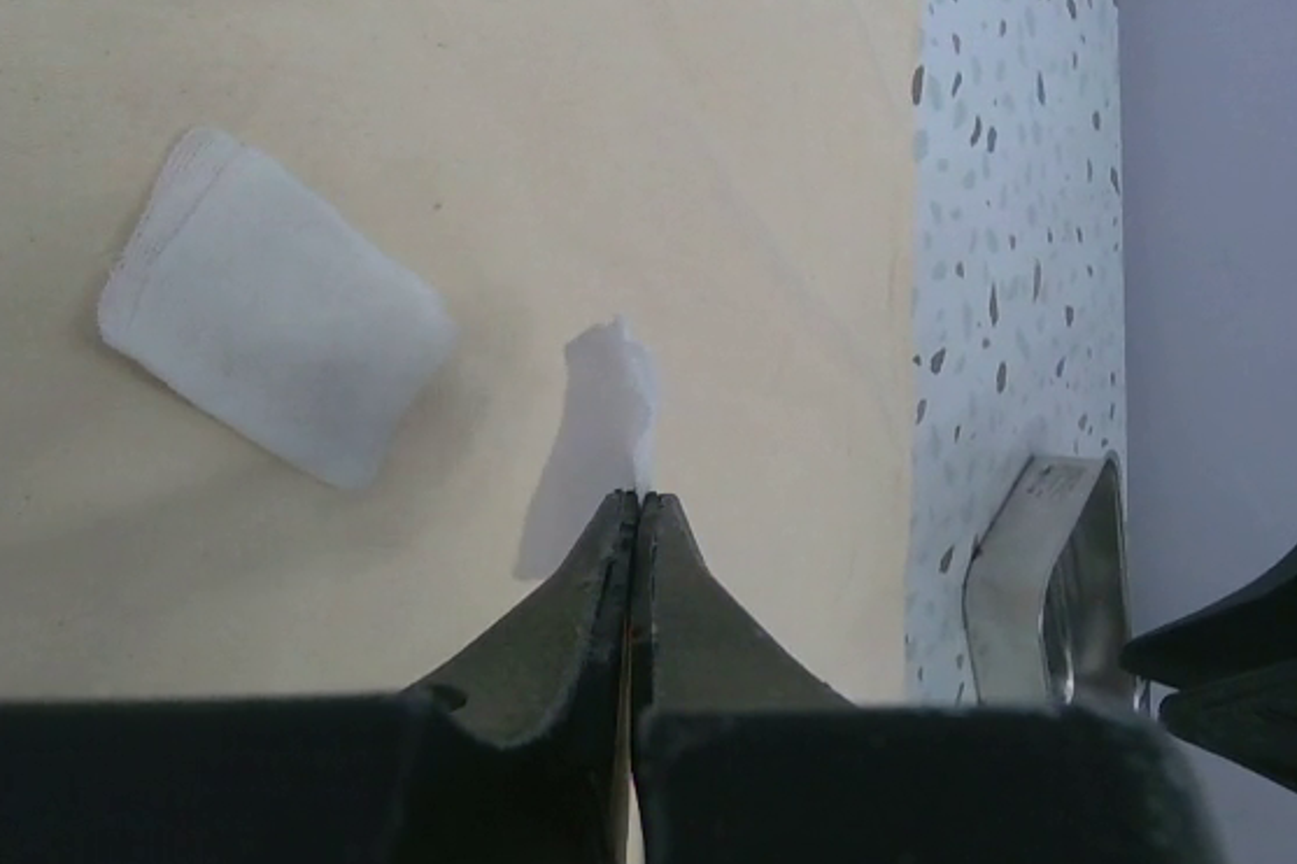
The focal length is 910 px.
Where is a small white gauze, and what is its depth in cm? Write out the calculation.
Pixel: (247, 296)
Edges: (140, 225), (414, 393)
Size in pixels = √((414 − 140)² + (393 − 225)²) = 321 px
Real size ≈ 6.7 cm
Depth = focal length × real size / size in pixels = 910 × 6.7 / 321 = 19.0 cm
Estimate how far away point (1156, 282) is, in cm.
74.8
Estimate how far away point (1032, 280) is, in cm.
56.3
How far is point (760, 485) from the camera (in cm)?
32.6
